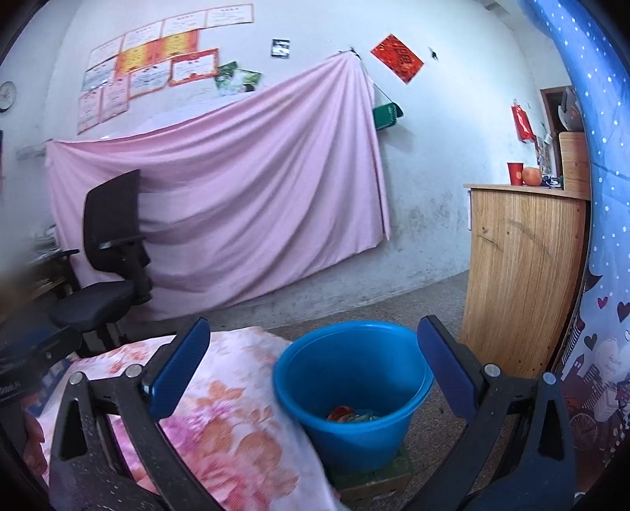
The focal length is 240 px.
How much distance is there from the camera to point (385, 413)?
0.480 m

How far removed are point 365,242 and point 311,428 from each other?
1080mm

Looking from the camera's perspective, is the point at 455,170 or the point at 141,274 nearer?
the point at 141,274

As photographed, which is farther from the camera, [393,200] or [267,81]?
[393,200]

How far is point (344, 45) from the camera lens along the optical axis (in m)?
1.074

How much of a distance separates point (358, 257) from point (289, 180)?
22.80 inches

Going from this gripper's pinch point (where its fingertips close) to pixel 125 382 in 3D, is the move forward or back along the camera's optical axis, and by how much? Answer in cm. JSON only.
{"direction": "back", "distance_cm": 7.5}

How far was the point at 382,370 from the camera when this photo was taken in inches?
18.58

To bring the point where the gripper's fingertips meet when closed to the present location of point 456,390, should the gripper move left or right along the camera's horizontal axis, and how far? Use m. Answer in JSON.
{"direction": "right", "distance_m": 0.052}

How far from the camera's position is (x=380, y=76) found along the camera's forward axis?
1176mm

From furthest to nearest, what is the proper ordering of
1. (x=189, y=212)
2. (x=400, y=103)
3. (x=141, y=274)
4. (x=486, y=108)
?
(x=486, y=108) > (x=400, y=103) > (x=189, y=212) > (x=141, y=274)

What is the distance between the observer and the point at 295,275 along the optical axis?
121.9 centimetres

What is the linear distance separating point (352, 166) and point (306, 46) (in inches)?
31.52

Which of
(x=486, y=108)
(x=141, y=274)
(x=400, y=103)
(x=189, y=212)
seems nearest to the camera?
(x=141, y=274)

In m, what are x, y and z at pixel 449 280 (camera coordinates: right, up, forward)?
(1.026, -0.226, 1.567)

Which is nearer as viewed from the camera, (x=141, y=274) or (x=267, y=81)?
(x=141, y=274)

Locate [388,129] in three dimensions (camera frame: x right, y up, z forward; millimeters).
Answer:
(458, 713, 1259)

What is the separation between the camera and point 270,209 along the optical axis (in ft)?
3.780

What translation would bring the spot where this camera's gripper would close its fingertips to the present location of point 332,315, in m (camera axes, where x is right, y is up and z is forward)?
(0.124, -0.350, 1.267)

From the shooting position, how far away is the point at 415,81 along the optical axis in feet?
4.047

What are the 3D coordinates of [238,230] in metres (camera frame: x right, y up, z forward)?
(-0.345, 0.091, 1.123)

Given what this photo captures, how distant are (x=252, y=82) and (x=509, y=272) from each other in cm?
138.6

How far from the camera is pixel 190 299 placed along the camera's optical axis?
1.106 meters

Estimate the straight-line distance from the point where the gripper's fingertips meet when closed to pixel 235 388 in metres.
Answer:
0.249

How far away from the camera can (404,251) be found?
1449 millimetres

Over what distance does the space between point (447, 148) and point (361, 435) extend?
5.705ft

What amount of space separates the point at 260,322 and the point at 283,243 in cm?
49.3
